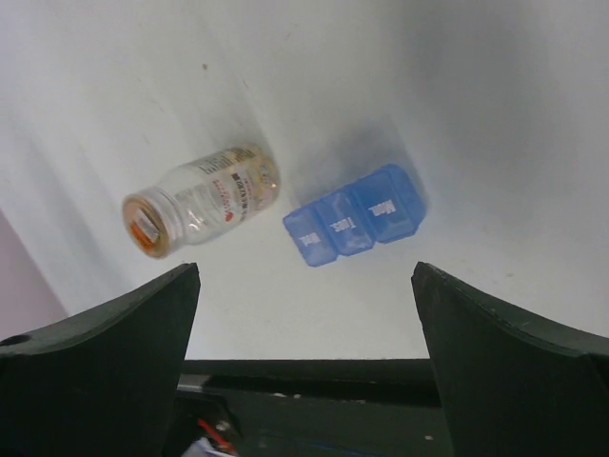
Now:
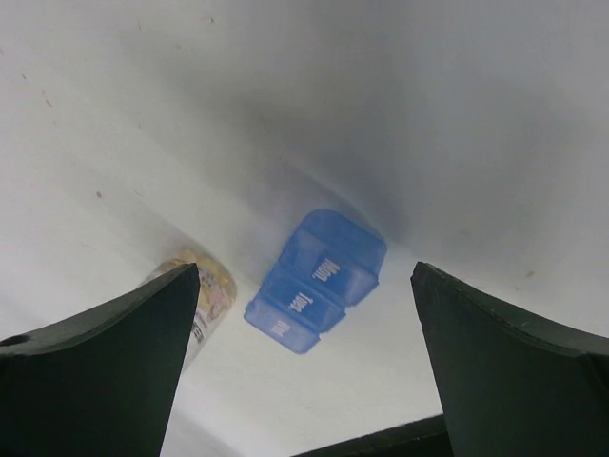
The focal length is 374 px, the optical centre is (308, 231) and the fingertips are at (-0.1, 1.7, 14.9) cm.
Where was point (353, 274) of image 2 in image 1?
[400, 219]
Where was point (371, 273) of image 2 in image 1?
[413, 224]
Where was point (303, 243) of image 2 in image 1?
[372, 183]
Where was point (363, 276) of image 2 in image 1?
[407, 224]
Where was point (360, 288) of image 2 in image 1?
[397, 231]
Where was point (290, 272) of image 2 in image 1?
[352, 199]
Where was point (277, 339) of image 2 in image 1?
[299, 247]
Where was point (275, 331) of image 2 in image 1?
[303, 240]
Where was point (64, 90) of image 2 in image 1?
out of view
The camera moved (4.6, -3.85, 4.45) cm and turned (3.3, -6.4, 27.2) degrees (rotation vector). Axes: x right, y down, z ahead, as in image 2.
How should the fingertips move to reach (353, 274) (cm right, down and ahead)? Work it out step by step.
Match in image 1: (400, 219)
Lens distortion: small
Corrected for the turn = (400, 219) rotated by (-3.3, 6.4, -27.2) degrees = (432, 188)
Shift in y = 188 - 274 = -86 px
Pixels from centre = 188 - 231 = -43 px
Depth = (focal length * move down - pixels from centre * move ahead) / shift = (374 * (-3.85) - (-43) * 4.45) / (-86) = (-1439.9 - (-191.35)) / (-86) = -1248.55 / (-86) = 14.5 cm
Right of the camera = (x - centre x) * depth / focal length = (353 - 308) * 14.5 / 374 = 1.7 cm
Down from the camera = (y - centre y) * depth / focal length = (274 - 231) * 14.5 / 374 = 1.7 cm
Offset = (right, down, depth) - fingertips = (1.7, 1.7, 14.5) - (-0.1, 1.7, 14.9) = (1.8, 0.0, -0.4) cm
Between the fingers? yes
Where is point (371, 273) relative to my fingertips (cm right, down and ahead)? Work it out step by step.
Match in image 1: (413, 224)
Lens distortion: small
Corrected for the turn = (413, 224) rotated by (-3.3, 6.4, -27.2) degrees = (447, 186)
Shift in y = 186 - 273 = -87 px
Pixels from centre = 186 - 231 = -45 px
Depth = (focal length * move down - pixels from centre * move ahead) / shift = (374 * (-3.85) - (-45) * 4.45) / (-87) = (-1439.9 - (-200.25)) / (-87) = -1239.65 / (-87) = 14.2 cm
Right of the camera = (x - centre x) * depth / focal length = (371 - 308) * 14.2 / 374 = 2.4 cm
Down from the camera = (y - centre y) * depth / focal length = (273 - 231) * 14.2 / 374 = 1.6 cm
Offset = (right, down, depth) - fingertips = (2.4, 1.6, 14.2) - (-0.1, 1.7, 14.9) = (2.5, -0.1, -0.7) cm
Between the fingers? maybe
